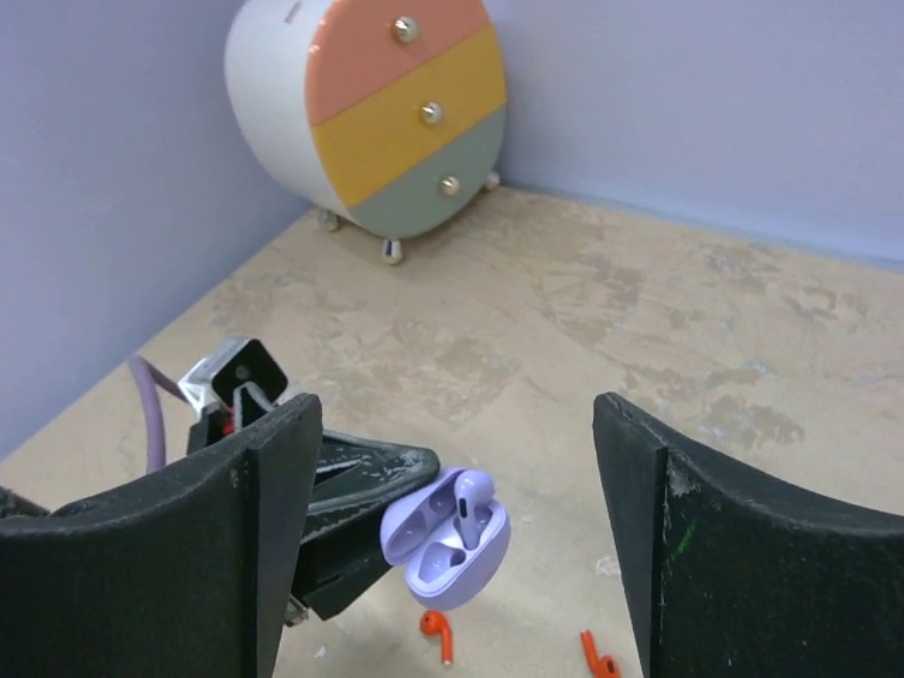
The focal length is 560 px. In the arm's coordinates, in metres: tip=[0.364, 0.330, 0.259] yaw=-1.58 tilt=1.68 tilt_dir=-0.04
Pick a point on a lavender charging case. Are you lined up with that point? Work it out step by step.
Lavender charging case: pixel (447, 572)
Spot straight below the gripper: (560, 663)
Error right in the picture ≈ -0.026 m
Error up in the picture ≈ -0.006 m (measured parallel to the ground, though from here the point appears above the landing spot)
Picture right, in the arm's axes = (cos(yaw), sin(yaw)) = (cos(-1.58), sin(-1.58)) = (-0.009, -1.000)
Picture up, in the arm's axes = (-sin(yaw), cos(yaw)) = (1.000, -0.009)
Move = error right * picture right + error up * picture up = -0.026 * (-0.009, -1.000) + (-0.006) * (1.000, -0.009) = (-0.006, 0.026) m
Goal = tip + move = (0.364, 0.330) + (-0.006, 0.026) = (0.358, 0.356) m
Distance to move = sqrt((-0.006)^2 + 0.026^2) = 0.027 m
Lined up (within 0.02 m)? 0.027 >= 0.02, so no
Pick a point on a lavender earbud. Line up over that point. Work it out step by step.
Lavender earbud: pixel (475, 488)
Spot straight below the gripper: (560, 663)
Error right in the picture ≈ -0.011 m
Error up in the picture ≈ 0.020 m
Picture right, in the arm's axes = (cos(yaw), sin(yaw)) = (cos(-1.58), sin(-1.58)) = (-0.009, -1.000)
Picture up, in the arm's axes = (-sin(yaw), cos(yaw)) = (1.000, -0.009)
Move = error right * picture right + error up * picture up = -0.011 * (-0.009, -1.000) + 0.020 * (1.000, -0.009) = (0.020, 0.011) m
Goal = tip + move = (0.364, 0.330) + (0.020, 0.011) = (0.384, 0.341) m
Distance to move = sqrt(0.020^2 + 0.011^2) = 0.023 m
Lined up before moving (within 0.02 m)? 0.023 >= 0.02, so no
